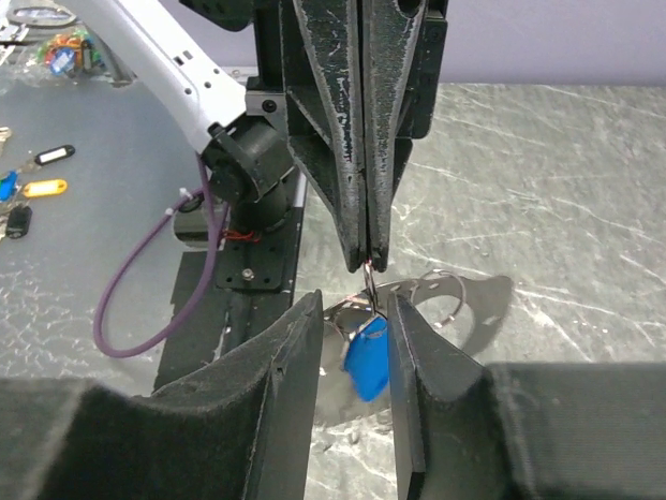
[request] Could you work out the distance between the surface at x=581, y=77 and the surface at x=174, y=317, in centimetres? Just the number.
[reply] 67.9
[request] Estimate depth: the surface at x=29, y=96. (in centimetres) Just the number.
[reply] 71.5
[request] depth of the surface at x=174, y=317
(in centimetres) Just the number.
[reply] 49.0
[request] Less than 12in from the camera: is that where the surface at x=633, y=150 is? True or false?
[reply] False.
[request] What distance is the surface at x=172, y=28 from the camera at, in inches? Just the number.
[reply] 16.4
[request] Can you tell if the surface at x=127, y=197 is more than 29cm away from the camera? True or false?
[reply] True.
